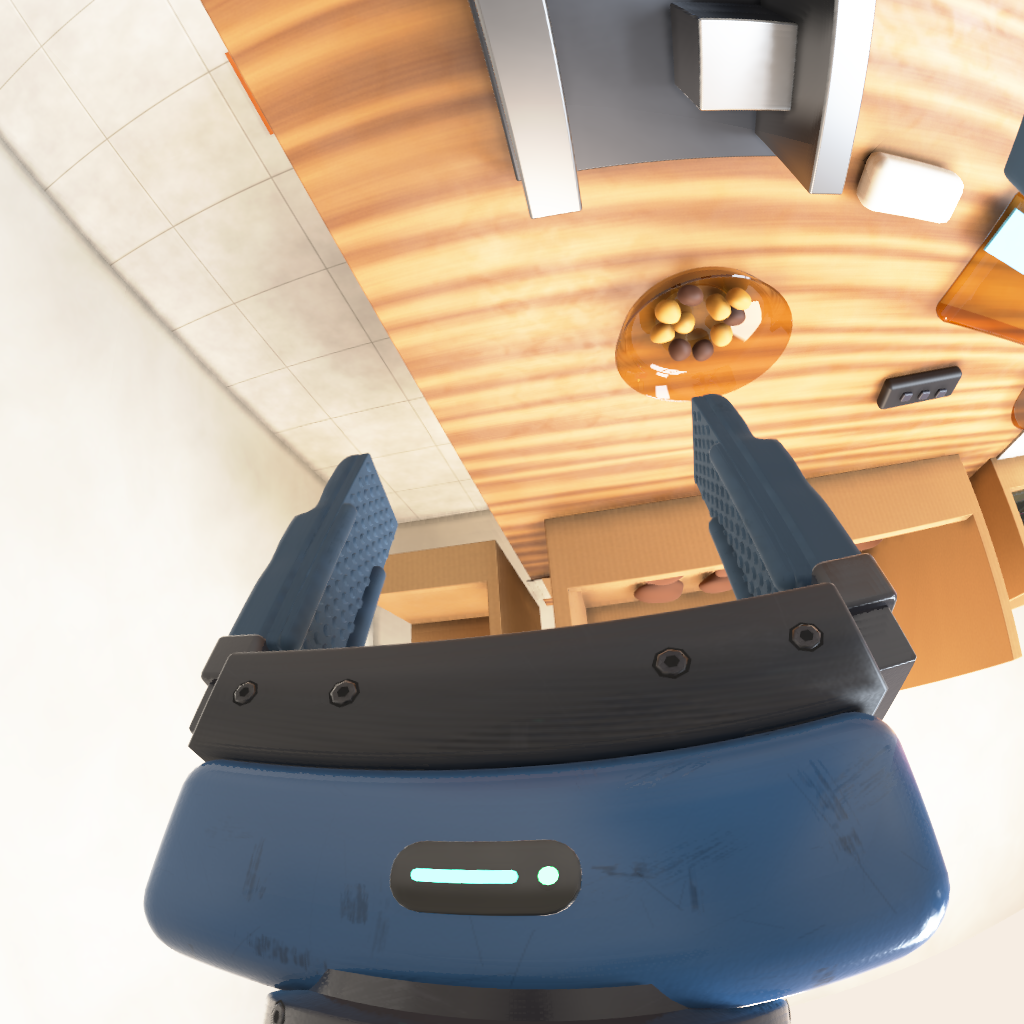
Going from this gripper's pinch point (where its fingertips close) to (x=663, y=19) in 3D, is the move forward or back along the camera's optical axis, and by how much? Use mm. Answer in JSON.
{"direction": "forward", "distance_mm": 47}

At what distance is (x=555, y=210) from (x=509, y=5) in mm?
121

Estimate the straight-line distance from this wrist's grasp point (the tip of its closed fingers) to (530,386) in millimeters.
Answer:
435

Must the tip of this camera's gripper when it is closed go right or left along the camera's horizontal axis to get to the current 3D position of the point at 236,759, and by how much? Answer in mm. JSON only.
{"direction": "left", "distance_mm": 46}

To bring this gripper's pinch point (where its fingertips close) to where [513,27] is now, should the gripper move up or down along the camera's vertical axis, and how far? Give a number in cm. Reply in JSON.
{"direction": "up", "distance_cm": 19.6}

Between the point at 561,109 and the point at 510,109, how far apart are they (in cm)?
2.5

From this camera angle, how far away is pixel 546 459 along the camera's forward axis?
71.7 cm

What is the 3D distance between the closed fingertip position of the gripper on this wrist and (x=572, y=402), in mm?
467

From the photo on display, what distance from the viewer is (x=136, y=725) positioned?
0.94 m

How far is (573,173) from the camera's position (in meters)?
0.23

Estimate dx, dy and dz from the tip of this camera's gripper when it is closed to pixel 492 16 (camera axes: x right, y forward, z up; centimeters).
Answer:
(-1.5, -0.2, 19.8)

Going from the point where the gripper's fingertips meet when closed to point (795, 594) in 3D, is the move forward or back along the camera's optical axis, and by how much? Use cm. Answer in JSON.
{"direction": "back", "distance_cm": 9.0}

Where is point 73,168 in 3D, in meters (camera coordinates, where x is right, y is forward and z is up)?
(-1.011, 0.702, 0.792)

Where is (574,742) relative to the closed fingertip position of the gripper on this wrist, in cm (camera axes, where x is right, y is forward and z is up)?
(0.0, -9.9, -4.0)

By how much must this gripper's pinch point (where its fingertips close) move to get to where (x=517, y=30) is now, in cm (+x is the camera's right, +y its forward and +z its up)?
(-0.4, 0.5, 19.5)

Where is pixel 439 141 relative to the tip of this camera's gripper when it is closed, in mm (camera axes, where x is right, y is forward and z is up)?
(-58, 147, 246)

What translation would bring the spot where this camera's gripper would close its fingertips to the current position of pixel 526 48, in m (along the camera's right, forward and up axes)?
(0.000, 0.014, 0.192)

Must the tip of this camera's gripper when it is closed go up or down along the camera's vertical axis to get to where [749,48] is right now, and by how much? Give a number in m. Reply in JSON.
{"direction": "up", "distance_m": 0.234}

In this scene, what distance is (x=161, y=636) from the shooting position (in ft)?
3.61

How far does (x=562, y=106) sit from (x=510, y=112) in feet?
0.08
